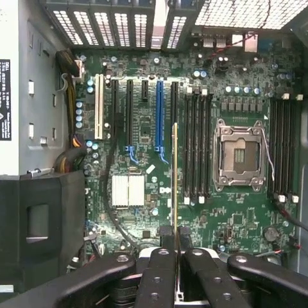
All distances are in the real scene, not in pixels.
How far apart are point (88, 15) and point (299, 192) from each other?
0.357 meters

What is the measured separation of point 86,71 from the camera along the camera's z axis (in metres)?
0.347

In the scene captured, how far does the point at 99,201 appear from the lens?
35.3 cm

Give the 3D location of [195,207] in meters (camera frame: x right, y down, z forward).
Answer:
(0.059, 0.077, 0.359)

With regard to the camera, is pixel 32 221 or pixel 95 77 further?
pixel 95 77

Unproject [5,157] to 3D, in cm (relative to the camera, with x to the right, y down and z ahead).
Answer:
(-11.9, 0.3, 20.4)

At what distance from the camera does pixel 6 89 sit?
0.662 feet

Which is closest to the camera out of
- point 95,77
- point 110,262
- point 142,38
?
point 110,262

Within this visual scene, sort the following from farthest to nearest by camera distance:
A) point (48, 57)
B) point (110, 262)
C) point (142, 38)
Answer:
point (142, 38)
point (48, 57)
point (110, 262)

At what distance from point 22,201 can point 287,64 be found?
0.378 m

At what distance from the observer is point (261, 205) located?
36.4 centimetres

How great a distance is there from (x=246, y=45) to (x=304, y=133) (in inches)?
5.99

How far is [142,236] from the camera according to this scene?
0.356 m

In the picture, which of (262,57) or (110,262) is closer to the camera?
(110,262)

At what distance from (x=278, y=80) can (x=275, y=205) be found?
0.179m

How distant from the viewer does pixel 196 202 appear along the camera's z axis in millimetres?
343

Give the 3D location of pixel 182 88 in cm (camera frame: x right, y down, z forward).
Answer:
(3.9, -9.2, 35.3)

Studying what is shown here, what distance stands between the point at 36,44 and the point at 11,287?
21.8 cm

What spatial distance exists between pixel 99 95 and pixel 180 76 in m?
0.114

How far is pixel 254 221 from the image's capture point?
36.4 cm

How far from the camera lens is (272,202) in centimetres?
36.3

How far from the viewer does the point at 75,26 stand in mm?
281

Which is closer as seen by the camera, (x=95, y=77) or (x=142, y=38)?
(x=142, y=38)
